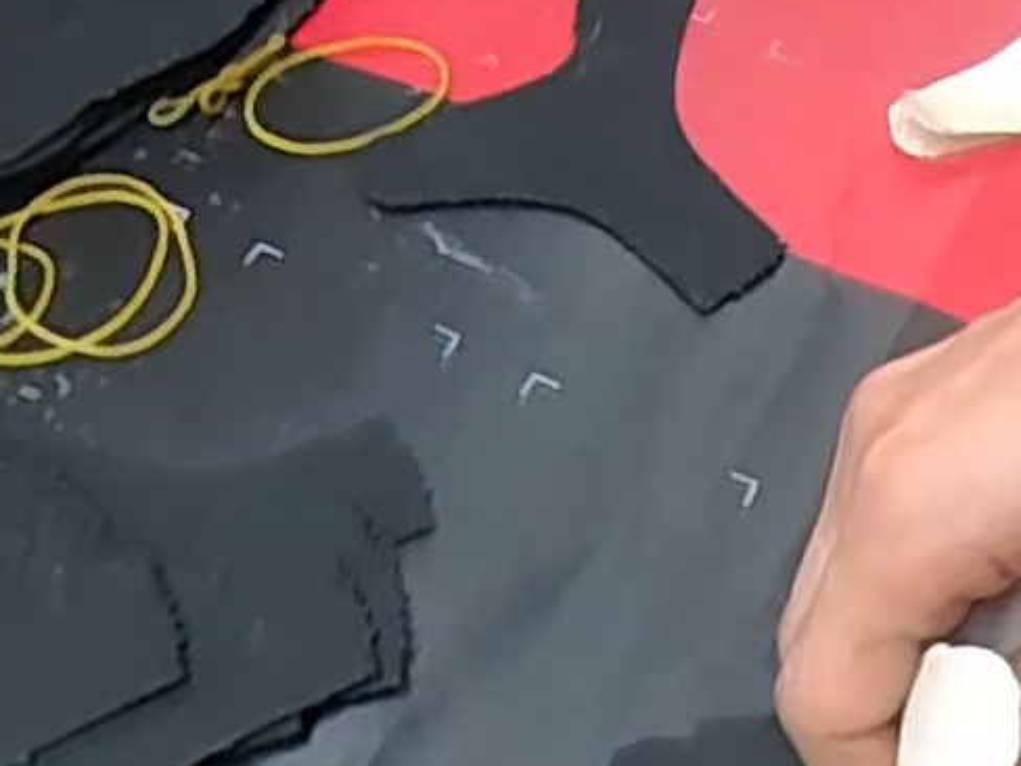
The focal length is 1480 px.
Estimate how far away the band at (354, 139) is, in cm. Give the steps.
Opposite edges: (242, 118), (452, 76)
True size ~ 5.2 cm
Size in the image = sqrt((452 - 242)**2 + (118 - 76)**2) = 214 px
Distance = focal length * true size / size in the image = 1480 * 5.2 / 214 = 36.0 cm
